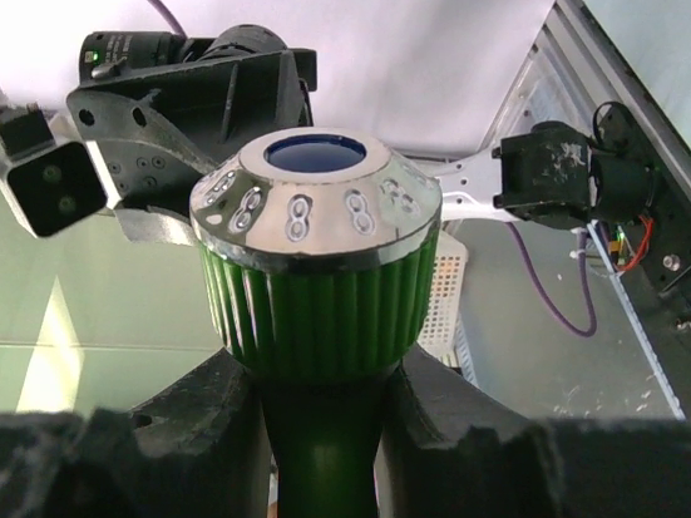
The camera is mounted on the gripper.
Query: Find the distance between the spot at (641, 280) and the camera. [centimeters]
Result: around 52.8 centimeters
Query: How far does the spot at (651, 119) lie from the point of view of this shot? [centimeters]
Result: around 53.1 centimeters
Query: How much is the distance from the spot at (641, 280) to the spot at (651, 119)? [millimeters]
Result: around 157 millimeters
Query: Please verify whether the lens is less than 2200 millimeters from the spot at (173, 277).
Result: yes
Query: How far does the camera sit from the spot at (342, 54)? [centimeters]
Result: around 73.4 centimeters
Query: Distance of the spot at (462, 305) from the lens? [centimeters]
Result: around 92.8 centimeters
